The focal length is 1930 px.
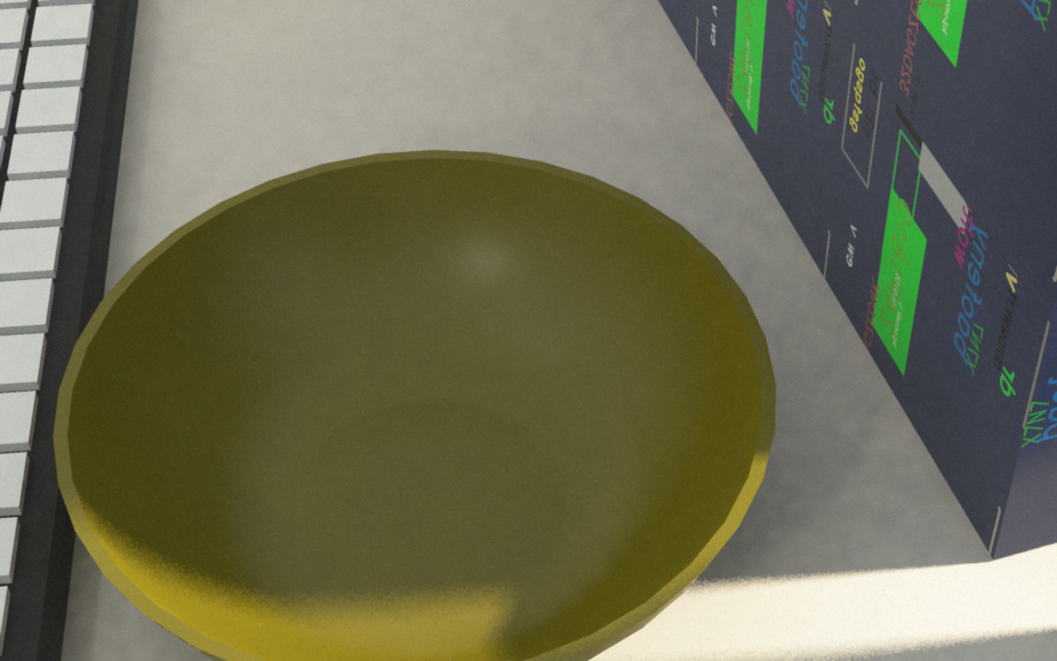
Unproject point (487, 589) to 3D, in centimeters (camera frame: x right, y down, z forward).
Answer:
(-0.9, 5.8, 43.0)

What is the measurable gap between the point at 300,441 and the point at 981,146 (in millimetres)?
174

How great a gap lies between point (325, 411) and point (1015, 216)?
0.568 ft

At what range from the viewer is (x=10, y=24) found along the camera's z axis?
557 mm

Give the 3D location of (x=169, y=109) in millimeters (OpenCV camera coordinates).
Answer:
(-103, -63, 555)

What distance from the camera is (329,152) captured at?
54.0cm

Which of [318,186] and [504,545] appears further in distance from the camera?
[318,186]

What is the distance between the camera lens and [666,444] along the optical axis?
1.454 feet

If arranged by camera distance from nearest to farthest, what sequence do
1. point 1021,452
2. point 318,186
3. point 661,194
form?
point 1021,452, point 318,186, point 661,194

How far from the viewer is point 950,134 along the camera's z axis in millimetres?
404

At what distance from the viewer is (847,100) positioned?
45.5 cm

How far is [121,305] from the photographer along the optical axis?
44.1cm

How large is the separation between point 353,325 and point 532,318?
4.4 cm

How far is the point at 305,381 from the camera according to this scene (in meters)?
0.470

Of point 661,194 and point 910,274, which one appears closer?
point 910,274

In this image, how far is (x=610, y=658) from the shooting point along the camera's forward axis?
0.421m

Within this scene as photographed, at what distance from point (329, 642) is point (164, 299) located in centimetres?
9.2

